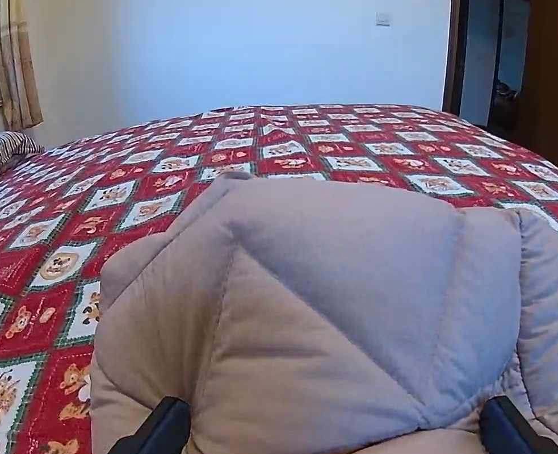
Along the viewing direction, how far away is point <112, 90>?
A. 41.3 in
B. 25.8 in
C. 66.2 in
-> C
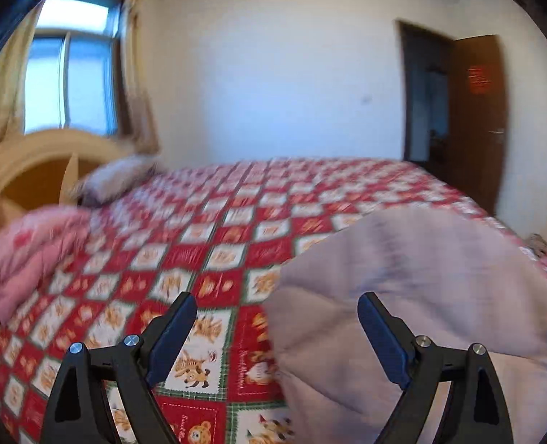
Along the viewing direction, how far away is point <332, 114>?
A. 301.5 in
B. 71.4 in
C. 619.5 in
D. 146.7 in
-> B
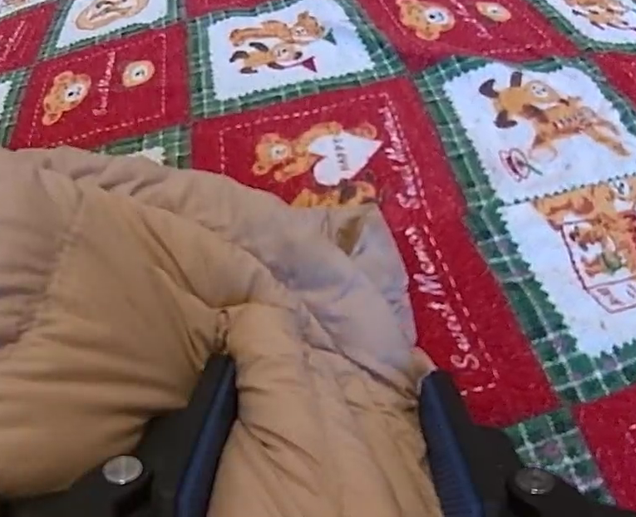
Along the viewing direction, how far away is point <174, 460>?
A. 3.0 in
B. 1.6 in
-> A
